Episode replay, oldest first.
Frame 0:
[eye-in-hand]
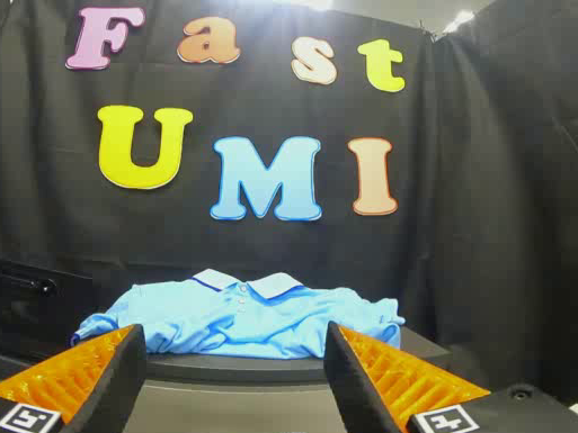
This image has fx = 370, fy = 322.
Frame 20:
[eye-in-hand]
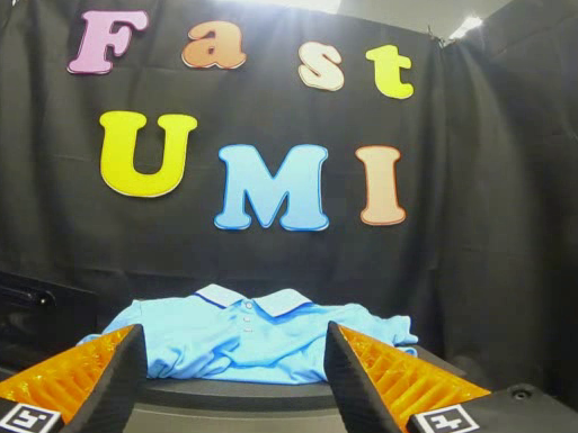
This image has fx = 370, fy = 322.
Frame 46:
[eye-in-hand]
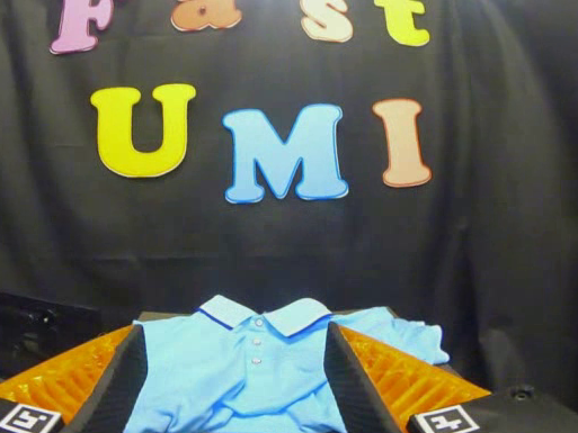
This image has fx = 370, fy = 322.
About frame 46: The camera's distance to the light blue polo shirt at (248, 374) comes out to 0.339 m.
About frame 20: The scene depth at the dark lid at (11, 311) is 0.509 m.
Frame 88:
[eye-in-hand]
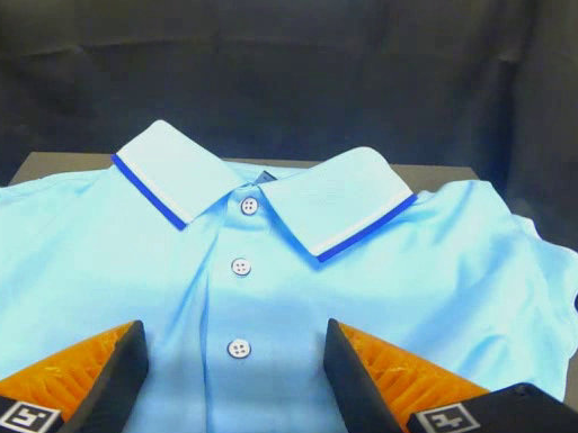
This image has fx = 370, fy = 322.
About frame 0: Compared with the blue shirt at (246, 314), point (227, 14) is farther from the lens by 0.789 m.
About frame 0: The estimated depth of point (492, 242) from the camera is 0.985 m.
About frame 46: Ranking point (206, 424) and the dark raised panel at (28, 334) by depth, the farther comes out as the dark raised panel at (28, 334).
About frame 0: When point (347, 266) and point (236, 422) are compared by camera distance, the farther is point (347, 266).
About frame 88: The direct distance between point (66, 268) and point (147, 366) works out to 0.071 m.
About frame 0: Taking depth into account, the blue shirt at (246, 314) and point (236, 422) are 0.177 m apart.
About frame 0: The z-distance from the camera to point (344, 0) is 2.813 m.
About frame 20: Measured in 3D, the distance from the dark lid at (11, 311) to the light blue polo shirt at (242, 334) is 0.454 m.
